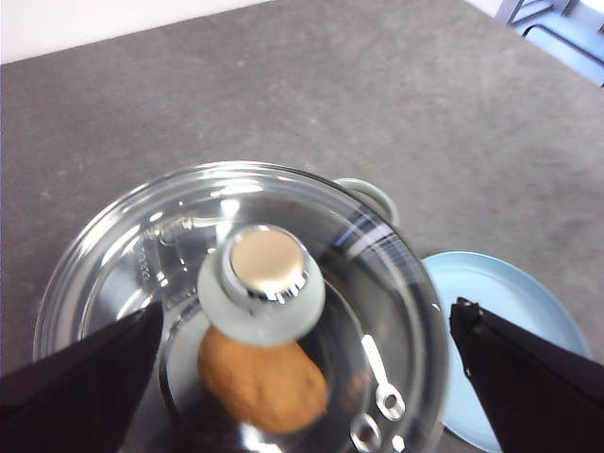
> Which is the far one, the knob seen at (263, 283) or the orange-brown potato seen at (263, 385)?
1: the knob
2: the orange-brown potato
2
> Which has more distance from the camera: pixel (175, 401) or pixel (137, 98)?
1: pixel (137, 98)
2: pixel (175, 401)
1
> Can you tell how far pixel (306, 105) is from the camera?
1: 121.2 centimeters
2: 31.7 centimeters
3: 62.0 centimeters
3
> Is it more than 100 centimeters from the camera to pixel (533, 88)?
1: Yes
2: No
2
> At what distance from the camera does pixel (192, 310) appear?
1: 35.2 centimeters
2: 71.9 centimeters
1
